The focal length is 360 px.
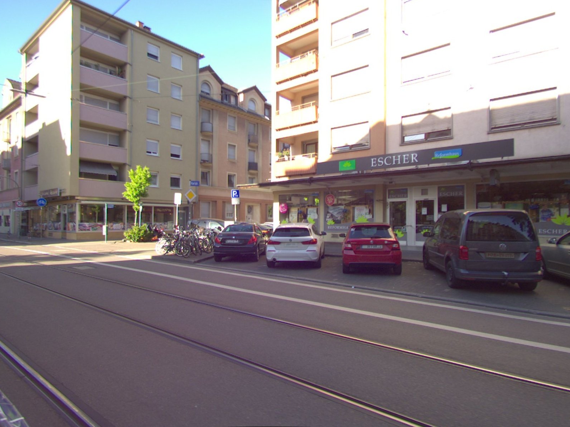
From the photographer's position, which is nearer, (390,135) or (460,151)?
(460,151)

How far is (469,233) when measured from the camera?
7.89 metres

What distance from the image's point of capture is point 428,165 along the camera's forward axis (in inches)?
572

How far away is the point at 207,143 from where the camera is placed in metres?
37.2

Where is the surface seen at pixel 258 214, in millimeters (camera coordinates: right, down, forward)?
(-3184, 146, 42985)

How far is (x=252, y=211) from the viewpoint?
4273 cm

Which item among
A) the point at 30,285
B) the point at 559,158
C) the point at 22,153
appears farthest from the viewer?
the point at 22,153

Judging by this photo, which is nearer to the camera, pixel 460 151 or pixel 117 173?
pixel 460 151

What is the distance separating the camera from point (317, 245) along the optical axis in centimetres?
1122

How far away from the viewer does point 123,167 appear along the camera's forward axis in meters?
29.6

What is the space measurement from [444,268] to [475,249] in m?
1.59

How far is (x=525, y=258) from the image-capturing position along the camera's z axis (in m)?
7.54

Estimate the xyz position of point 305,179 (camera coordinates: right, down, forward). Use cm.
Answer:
(114, -188, 2021)

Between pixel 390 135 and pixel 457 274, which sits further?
pixel 390 135

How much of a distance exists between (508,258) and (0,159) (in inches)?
2081

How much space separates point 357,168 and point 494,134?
5.54m

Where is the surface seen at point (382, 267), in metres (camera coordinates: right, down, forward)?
(2.66, 1.42, 9.81)

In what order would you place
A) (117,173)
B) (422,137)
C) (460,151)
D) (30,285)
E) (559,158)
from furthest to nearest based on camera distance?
(117,173)
(422,137)
(460,151)
(559,158)
(30,285)

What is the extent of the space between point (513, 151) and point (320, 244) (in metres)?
7.59

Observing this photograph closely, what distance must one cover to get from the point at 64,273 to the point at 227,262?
543cm

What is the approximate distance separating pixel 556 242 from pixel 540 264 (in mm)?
1961

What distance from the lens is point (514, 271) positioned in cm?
762

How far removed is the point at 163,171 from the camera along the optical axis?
31.7 meters
